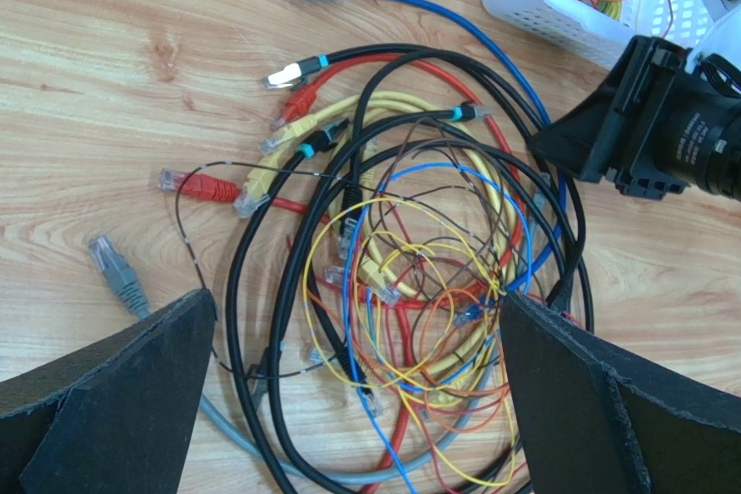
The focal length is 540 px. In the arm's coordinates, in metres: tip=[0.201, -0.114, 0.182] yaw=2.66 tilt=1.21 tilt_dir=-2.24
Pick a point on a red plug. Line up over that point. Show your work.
Red plug: at (206, 187)
Spot straight below the gripper: (217, 353)
Gap right in the picture ≈ -0.018 m
Gap up in the picture ≈ 0.090 m
Picture right, in the arm's axes = (cos(yaw), sin(yaw)) = (cos(2.66), sin(2.66)) = (-0.886, 0.463)
Picture up, in the arm's axes = (-sin(yaw), cos(yaw)) = (-0.463, -0.886)
Move = gap right * picture right + gap up * picture up = -0.018 * (-0.886, 0.463) + 0.090 * (-0.463, -0.886) = (-0.026, -0.088) m
New position = tip + move = (0.201, -0.114) + (-0.026, -0.088) = (0.175, -0.202) m
Length of the move = sqrt((-0.026)^2 + (-0.088)^2) = 0.092 m
Lined up before the move (within 0.02 m)? 0.092 >= 0.02, so no
